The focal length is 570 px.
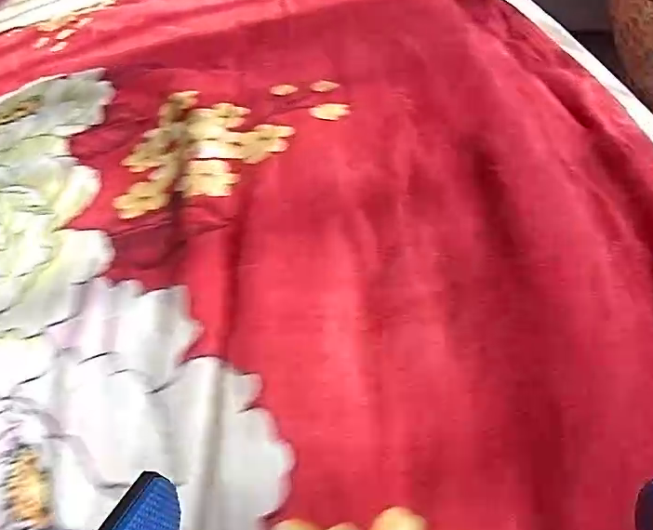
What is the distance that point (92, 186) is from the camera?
0.823 feet

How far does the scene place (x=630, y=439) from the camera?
0.127 m

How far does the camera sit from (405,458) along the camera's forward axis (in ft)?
0.444

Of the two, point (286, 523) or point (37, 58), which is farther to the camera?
point (37, 58)

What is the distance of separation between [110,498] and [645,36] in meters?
1.324

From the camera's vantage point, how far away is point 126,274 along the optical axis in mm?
196

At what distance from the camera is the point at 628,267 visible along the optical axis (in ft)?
0.541

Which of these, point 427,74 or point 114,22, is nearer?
point 427,74

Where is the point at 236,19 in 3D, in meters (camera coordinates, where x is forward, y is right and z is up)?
(0.382, -0.068, 0.177)

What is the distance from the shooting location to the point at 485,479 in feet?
0.420

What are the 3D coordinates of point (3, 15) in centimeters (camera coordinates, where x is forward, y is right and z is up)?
(67.2, -47.4, 36.5)

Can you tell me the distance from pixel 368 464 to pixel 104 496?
72mm

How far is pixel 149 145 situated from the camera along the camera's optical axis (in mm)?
267

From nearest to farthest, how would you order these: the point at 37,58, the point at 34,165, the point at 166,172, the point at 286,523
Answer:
the point at 286,523, the point at 166,172, the point at 34,165, the point at 37,58

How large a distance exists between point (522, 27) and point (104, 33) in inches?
12.79

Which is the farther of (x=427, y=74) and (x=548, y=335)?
(x=427, y=74)

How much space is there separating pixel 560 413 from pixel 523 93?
0.529 ft

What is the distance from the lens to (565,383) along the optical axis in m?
0.142

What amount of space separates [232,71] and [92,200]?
0.114 meters

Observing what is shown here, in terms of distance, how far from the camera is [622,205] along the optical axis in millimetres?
184

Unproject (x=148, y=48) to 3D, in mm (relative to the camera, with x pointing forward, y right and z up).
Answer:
(365, -126, 150)

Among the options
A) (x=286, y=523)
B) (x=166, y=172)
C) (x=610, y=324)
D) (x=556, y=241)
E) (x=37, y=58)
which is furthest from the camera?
(x=37, y=58)

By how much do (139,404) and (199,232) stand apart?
0.069 meters
